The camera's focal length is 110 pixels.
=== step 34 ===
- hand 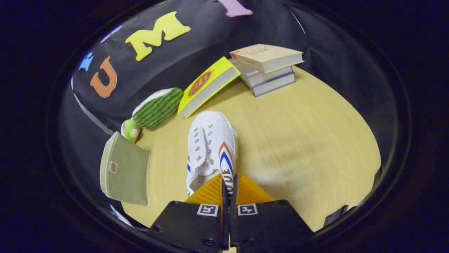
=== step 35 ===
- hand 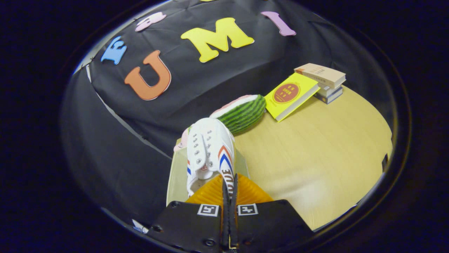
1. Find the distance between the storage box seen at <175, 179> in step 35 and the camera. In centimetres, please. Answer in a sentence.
The camera sees the storage box seen at <175, 179> in step 35 at a depth of 29.3 cm.
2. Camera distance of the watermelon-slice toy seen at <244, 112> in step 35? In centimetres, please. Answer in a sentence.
The watermelon-slice toy seen at <244, 112> in step 35 appears at a camera distance of 44.2 cm.
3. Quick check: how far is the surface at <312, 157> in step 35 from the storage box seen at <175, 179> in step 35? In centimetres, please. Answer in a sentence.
In the real scene, the surface at <312, 157> in step 35 and the storage box seen at <175, 179> in step 35 are separated by 44.5 cm, point to point.
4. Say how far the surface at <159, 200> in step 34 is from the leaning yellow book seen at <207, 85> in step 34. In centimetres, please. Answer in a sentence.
A string stretched from the surface at <159, 200> in step 34 to the leaning yellow book seen at <207, 85> in step 34 would measure 43.2 cm.
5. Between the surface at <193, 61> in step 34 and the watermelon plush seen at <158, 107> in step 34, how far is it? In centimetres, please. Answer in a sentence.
Taking depth into account, the watermelon plush seen at <158, 107> in step 34 and the surface at <193, 61> in step 34 are 36.0 cm apart.
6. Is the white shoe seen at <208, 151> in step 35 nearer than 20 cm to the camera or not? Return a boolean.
True
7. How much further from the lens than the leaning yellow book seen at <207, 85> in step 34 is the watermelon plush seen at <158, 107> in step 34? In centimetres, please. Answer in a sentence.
The extra depth of the watermelon plush seen at <158, 107> in step 34 over the leaning yellow book seen at <207, 85> in step 34 is 6.5 cm.
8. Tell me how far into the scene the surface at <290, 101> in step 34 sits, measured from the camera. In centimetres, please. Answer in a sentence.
The surface at <290, 101> in step 34 has a depth from the camera of 27.9 cm.
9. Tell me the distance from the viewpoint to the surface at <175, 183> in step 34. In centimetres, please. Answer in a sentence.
The surface at <175, 183> in step 34 is at a depth of 24.1 cm.
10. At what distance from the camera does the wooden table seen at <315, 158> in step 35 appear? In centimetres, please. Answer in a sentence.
Judging by eye, the wooden table seen at <315, 158> in step 35 is 26.3 cm from the camera.
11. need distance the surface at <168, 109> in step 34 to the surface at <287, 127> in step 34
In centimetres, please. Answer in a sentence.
From the surface at <168, 109> in step 34 to the surface at <287, 127> in step 34 it is 43.5 cm.
